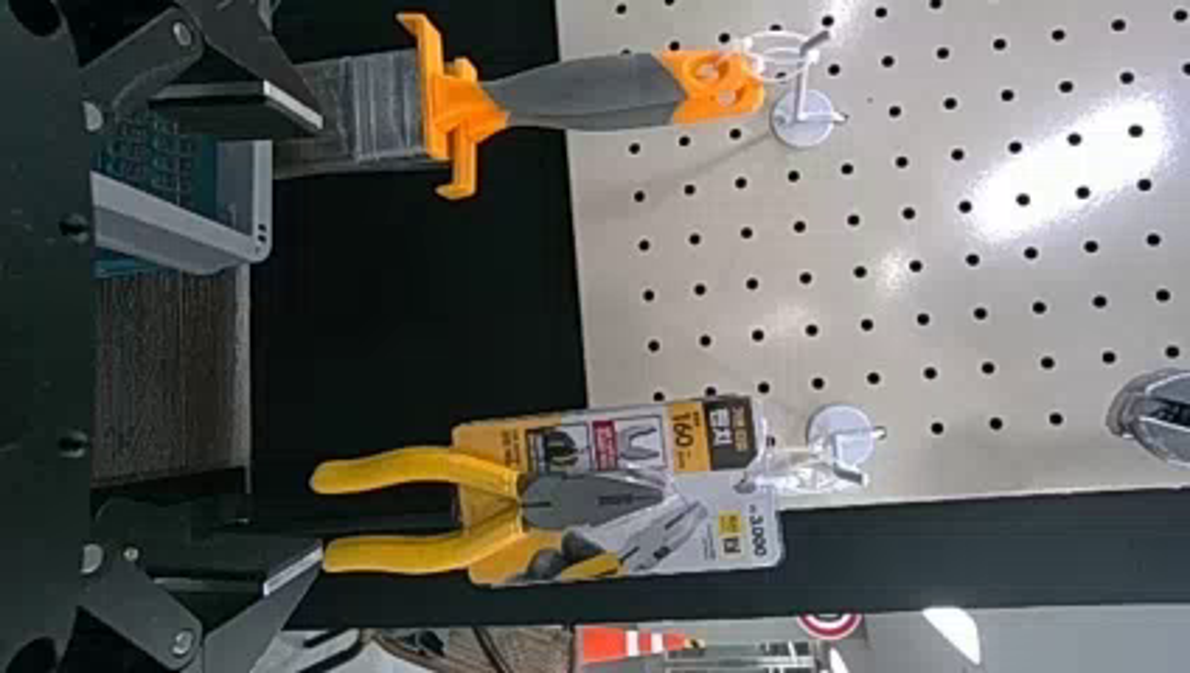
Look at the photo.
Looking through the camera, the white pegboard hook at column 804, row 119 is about 34 cm away.
